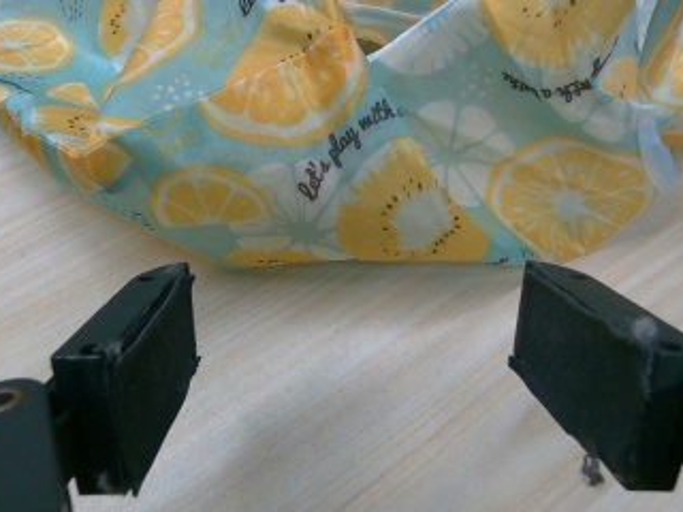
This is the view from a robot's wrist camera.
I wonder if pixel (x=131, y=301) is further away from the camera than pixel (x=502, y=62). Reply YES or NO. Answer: NO
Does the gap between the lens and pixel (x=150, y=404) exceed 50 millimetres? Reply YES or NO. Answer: YES
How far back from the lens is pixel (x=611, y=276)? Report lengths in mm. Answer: 161
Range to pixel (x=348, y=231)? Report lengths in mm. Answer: 135
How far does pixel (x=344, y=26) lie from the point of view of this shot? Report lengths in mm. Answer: 119
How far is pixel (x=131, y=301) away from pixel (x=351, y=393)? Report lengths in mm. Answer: 79
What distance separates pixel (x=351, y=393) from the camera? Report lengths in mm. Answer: 137
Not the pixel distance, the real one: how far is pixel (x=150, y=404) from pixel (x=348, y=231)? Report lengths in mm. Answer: 77
